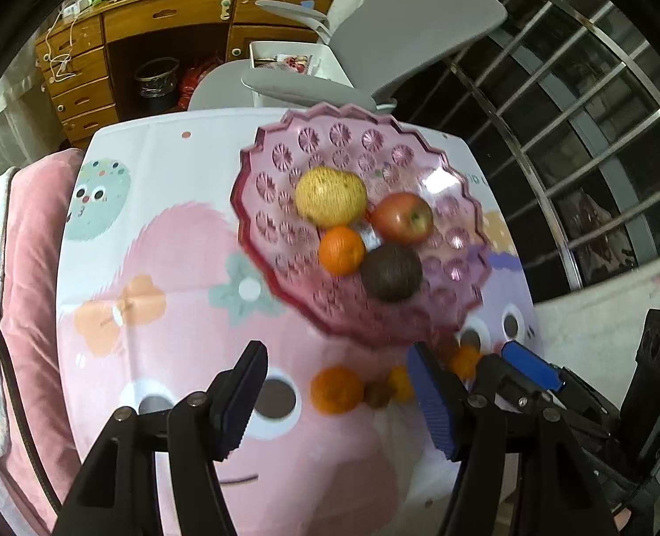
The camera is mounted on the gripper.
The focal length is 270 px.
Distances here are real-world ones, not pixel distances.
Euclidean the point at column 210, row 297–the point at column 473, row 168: 48.9 cm
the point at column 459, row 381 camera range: 8.4 cm
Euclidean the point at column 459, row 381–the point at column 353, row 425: 18.6 cm
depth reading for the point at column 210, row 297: 23.4 cm
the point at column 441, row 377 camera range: 8.6 cm
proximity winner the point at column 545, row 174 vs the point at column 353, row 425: the point at column 353, row 425
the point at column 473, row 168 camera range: 44.2 cm
